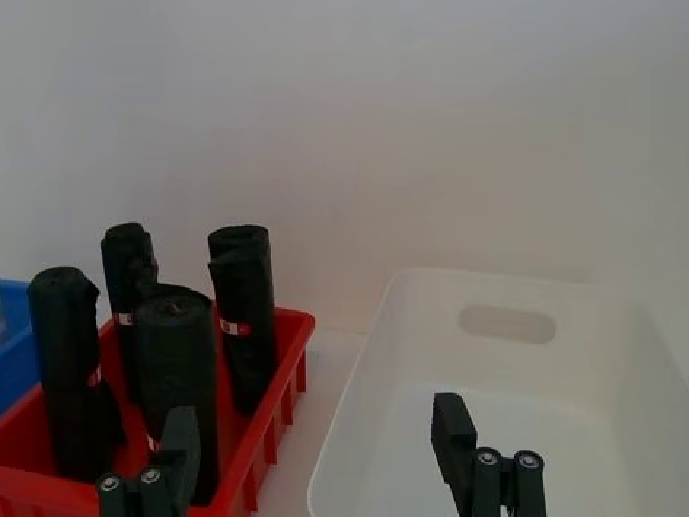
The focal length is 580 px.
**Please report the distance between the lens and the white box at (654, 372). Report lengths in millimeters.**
398

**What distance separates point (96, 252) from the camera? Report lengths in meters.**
0.66

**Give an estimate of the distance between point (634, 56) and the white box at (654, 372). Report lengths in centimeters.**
25

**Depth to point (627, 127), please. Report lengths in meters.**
0.49

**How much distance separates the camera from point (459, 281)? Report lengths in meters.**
0.50

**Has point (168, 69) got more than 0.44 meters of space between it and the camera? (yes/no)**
yes

